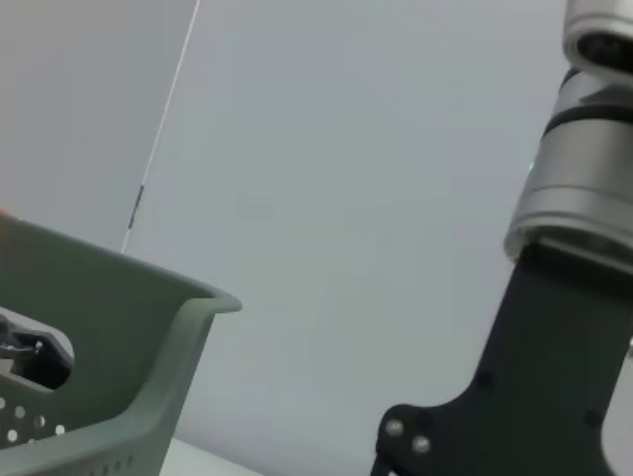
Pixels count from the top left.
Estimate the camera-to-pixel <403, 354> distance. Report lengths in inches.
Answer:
34.3 inches.
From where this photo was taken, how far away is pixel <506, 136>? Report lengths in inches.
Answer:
34.0 inches.
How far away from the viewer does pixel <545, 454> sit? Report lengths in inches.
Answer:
14.3 inches.
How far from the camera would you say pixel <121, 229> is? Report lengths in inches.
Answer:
36.2 inches.
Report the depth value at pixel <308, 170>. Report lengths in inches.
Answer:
35.7 inches.
